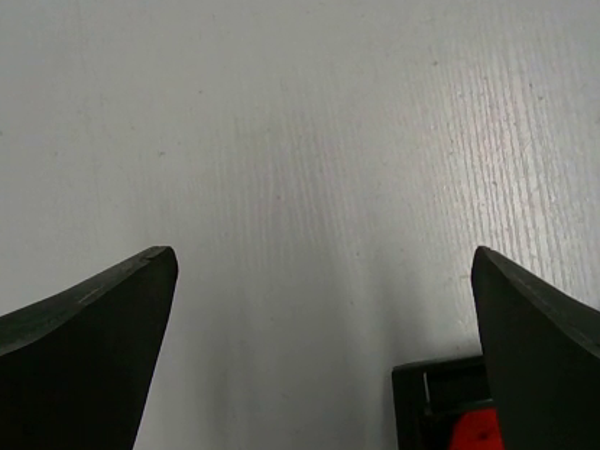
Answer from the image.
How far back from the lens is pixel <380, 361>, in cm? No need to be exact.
Seen from the camera, pixel <380, 361> lies at a depth of 29 centimeters.
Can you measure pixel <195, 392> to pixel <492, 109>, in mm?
The actual distance between pixel <195, 392> and pixel <492, 109> is close to 219 millimeters.
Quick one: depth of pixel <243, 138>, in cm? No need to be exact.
The range from the camera to pixel <243, 138> is 32 centimeters.
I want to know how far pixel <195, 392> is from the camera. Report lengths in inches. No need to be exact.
From where the picture was taken, pixel <195, 392> is about 12 inches away.
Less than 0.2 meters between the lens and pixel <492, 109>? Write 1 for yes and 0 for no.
0
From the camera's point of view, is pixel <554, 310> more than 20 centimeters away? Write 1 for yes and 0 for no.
0
